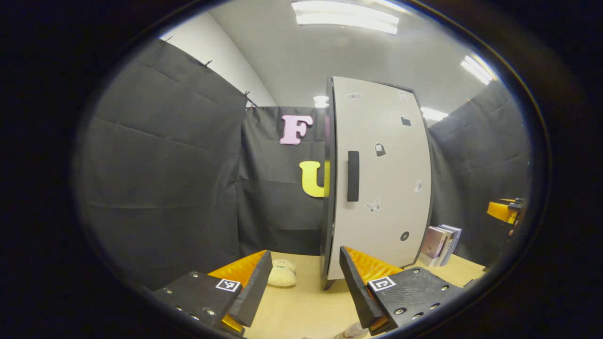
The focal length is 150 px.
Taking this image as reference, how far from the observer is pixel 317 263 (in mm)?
745

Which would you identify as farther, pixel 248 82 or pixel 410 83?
pixel 248 82

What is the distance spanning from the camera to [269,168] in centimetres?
128.1

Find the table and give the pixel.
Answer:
(301, 305)

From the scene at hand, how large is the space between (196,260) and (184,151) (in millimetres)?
804

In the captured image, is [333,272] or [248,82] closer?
[333,272]

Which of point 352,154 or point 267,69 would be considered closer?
point 352,154

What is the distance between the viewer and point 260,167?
50.29 inches

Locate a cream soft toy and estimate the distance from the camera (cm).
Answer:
(282, 275), 49.8 cm

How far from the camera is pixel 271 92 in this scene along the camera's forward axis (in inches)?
125.55

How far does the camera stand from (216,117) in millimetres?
1005

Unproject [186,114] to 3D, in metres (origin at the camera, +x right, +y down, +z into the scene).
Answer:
(-0.754, -0.420, 0.701)

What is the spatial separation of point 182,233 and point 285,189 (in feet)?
2.853

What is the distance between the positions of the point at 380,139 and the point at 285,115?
126.0 centimetres

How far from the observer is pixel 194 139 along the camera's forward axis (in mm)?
799

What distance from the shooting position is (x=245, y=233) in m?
1.122

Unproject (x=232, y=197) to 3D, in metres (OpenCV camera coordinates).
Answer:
(-0.575, 0.250, 1.150)

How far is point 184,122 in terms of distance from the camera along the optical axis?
70.2cm

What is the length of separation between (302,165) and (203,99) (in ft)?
3.447
